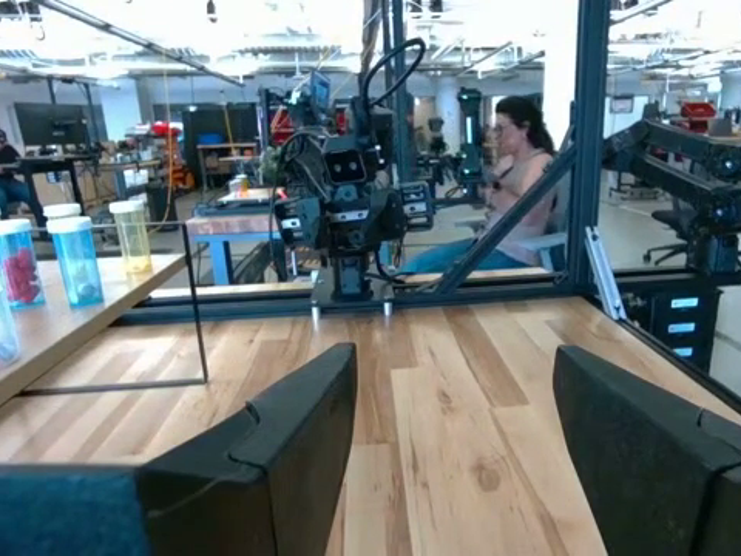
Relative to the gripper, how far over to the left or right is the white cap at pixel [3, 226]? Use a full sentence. The horizontal offset in the image from the tool tip to the white cap at pixel [3, 226] is 0.303 metres left.
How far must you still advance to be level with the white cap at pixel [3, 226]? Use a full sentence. The forward distance from the fingertips along the tool axis to the white cap at pixel [3, 226] is 0.241 metres.
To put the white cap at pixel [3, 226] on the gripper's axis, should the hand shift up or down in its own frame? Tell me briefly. Shift down.
